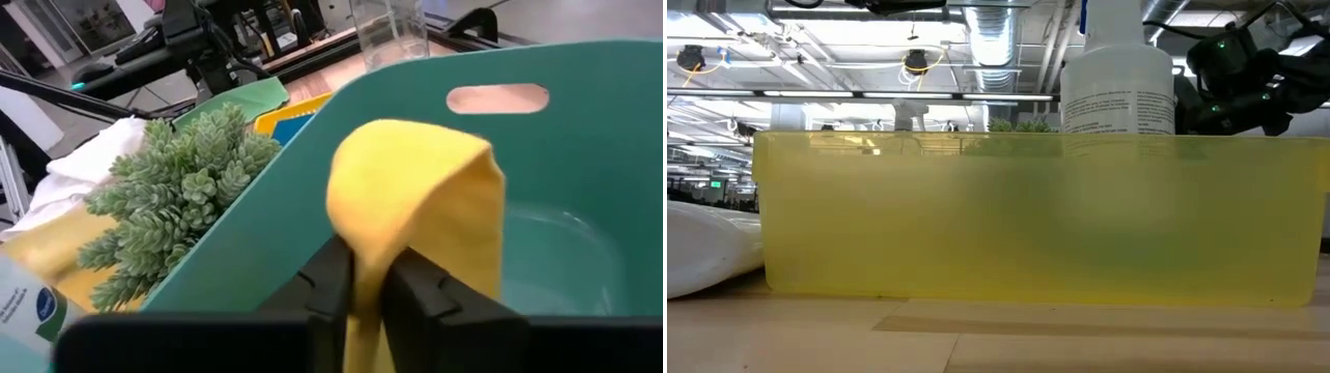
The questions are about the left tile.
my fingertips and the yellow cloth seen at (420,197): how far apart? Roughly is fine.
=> About 3 centimeters
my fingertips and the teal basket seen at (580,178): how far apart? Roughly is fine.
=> About 18 centimeters
